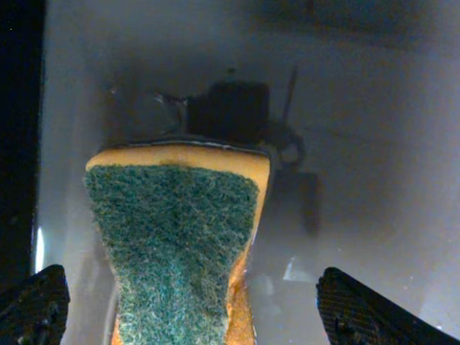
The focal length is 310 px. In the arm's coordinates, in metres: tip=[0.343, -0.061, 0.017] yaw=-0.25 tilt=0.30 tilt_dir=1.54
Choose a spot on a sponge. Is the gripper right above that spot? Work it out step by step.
Sponge: pixel (176, 241)
Going straight down, the gripper lands at: (189, 282)
Offset right in the picture ≈ -0.003 m
Offset up in the picture ≈ 0.016 m
Picture right, in the arm's axes = (cos(yaw), sin(yaw)) = (cos(-0.25), sin(-0.25)) = (0.969, -0.247)
Picture up, in the arm's axes = (-sin(yaw), cos(yaw)) = (0.247, 0.969)
Move = offset right × picture right + offset up × picture up = -0.003 × (0.969, -0.247) + 0.016 × (0.247, 0.969) = (0.001, 0.016) m
New position = tip + move = (0.343, -0.061) + (0.001, 0.016) = (0.344, -0.045) m
Distance to move = √(0.001² + 0.016²) = 0.016 m
Lined up (within 0.02 m)? 0.016 < 0.02, so yes
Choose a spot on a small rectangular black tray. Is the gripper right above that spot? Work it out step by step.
Small rectangular black tray: pixel (363, 115)
Going straight down, the gripper lands at: (189, 282)
Offset right in the picture ≈ 0.058 m
Offset up in the picture ≈ 0.052 m
Picture right, in the arm's axes = (cos(yaw), sin(yaw)) = (cos(-0.25), sin(-0.25)) = (0.969, -0.247)
Picture up, in the arm's axes = (-sin(yaw), cos(yaw)) = (0.247, 0.969)
Move = offset right × picture right + offset up × picture up = 0.058 × (0.969, -0.247) + 0.052 × (0.247, 0.969) = (0.069, 0.036) m
New position = tip + move = (0.343, -0.061) + (0.069, 0.036) = (0.412, -0.025) m
Distance to move = √(0.069² + 0.036²) = 0.078 m
Lined up (within 0.02 m)? 0.078 ≥ 0.02, so no
